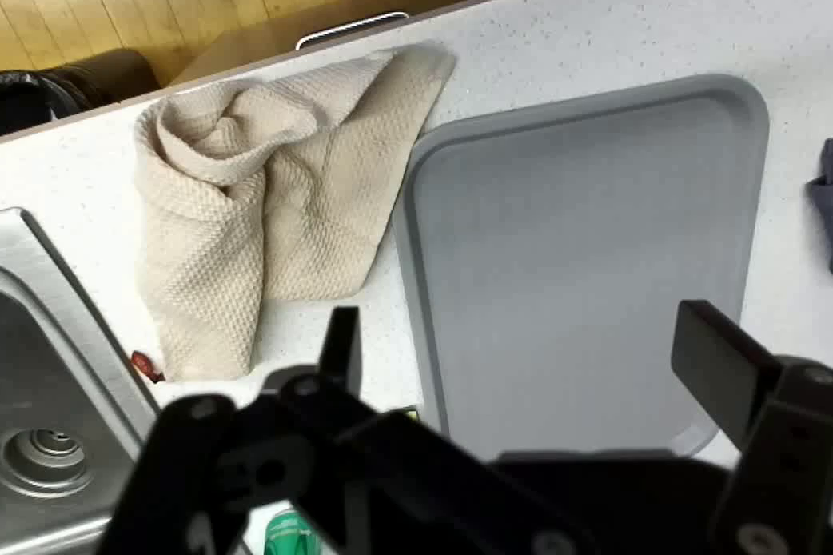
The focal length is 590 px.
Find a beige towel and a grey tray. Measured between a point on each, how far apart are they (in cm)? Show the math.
Beige towel: at (273, 157), depth: about 40.2 cm
Grey tray: at (579, 204), depth: about 47.1 cm
Offset in the image plane: about 23.2 cm
Depth offset = 47.1 - 40.2 = 6.9 cm
Total distance = sqrt(offset in the image plane^2 + depth offset^2) = sqrt(23.2^2 + 6.9^2) = 24.2 cm
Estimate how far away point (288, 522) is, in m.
0.585
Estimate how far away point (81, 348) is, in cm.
47.4
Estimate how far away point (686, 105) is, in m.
0.447
